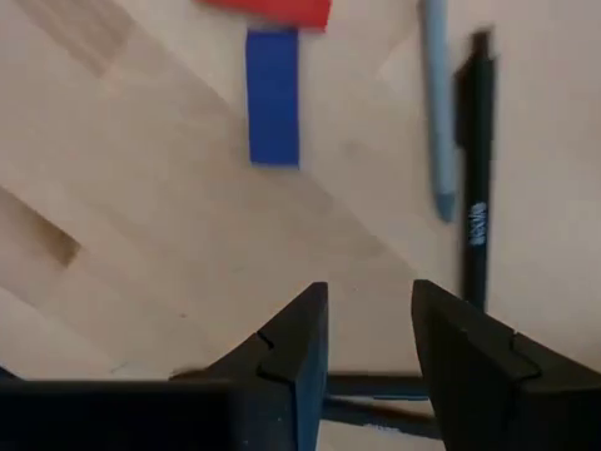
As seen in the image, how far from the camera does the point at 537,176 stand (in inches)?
6.45

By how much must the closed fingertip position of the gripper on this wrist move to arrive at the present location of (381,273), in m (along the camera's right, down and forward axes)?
(0.019, 0.003, 0.078)

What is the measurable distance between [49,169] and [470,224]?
18.2 cm

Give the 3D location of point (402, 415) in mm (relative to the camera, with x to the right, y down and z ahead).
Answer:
(56, 103, 216)

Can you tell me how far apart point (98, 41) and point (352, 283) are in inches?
5.64

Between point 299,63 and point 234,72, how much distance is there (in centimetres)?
2.5

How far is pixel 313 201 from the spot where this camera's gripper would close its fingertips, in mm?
75

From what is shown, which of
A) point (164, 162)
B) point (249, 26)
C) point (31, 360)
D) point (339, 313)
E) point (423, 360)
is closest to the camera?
point (423, 360)

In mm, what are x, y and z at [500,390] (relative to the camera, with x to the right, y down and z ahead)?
(30, 25, 59)

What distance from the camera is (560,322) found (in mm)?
189

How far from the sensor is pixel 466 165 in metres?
0.17

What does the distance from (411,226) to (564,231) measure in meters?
0.07

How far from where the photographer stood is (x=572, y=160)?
16.1 centimetres

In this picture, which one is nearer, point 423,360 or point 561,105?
point 423,360

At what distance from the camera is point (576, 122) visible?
15.5 centimetres

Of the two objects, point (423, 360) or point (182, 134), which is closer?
point (423, 360)

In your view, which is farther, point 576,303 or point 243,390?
point 576,303

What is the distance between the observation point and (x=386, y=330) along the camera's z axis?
0.20 metres

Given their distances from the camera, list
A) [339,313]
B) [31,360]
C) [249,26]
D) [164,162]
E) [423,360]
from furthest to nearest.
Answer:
[31,360] → [339,313] → [164,162] → [249,26] → [423,360]

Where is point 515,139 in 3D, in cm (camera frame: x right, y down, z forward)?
(8.8, -3.5, 15.9)

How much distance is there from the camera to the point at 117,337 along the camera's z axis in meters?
0.21

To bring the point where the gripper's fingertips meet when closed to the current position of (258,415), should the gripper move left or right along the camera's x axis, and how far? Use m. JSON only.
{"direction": "left", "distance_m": 0.023}

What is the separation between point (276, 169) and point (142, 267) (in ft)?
0.26

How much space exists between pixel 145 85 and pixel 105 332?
0.12 m

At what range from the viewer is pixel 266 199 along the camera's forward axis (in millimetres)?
177

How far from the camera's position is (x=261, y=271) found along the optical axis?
0.625ft

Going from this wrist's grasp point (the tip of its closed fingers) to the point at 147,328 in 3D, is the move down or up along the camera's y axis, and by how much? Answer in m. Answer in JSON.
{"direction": "down", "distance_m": 0.032}
